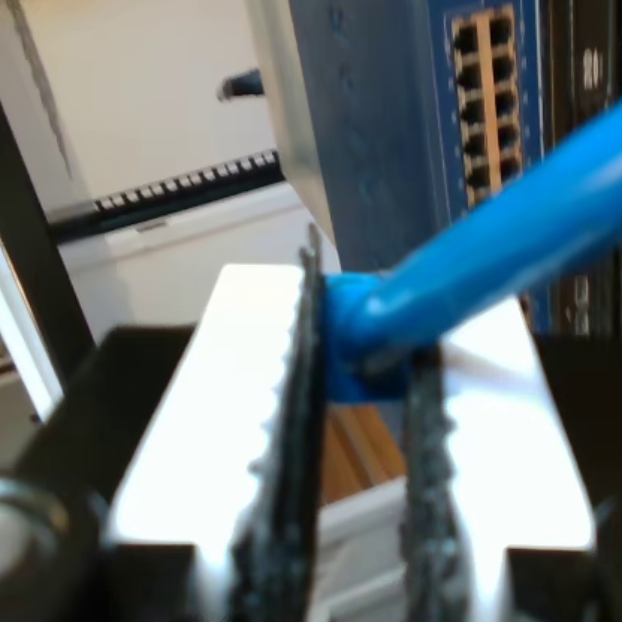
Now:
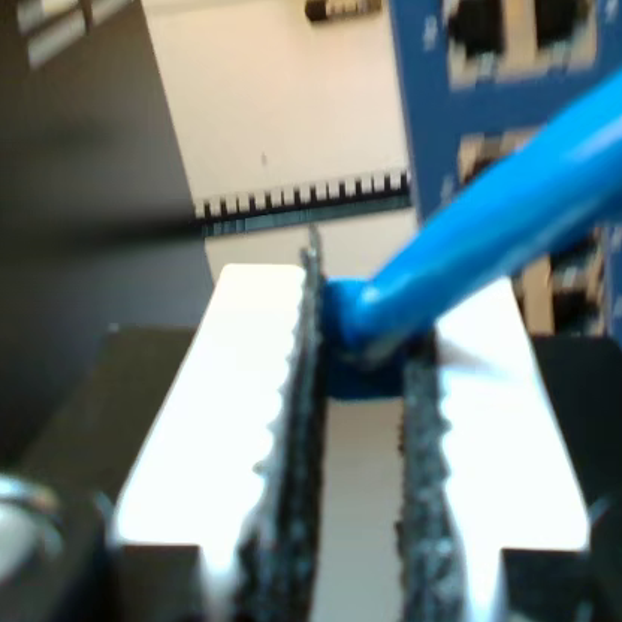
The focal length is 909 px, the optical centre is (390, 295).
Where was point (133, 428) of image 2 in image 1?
on the gripper
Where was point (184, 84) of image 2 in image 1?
out of view
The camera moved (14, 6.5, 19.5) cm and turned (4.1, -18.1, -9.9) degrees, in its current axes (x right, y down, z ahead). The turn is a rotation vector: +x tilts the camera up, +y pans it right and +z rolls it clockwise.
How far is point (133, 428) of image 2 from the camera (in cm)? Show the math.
Match in image 1: it moves with the camera, so can't triangulate
Depth ≈ 7.8 cm
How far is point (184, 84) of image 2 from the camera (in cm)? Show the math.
Match in image 1: out of view, so can't triangulate
Depth ≈ 218.4 cm
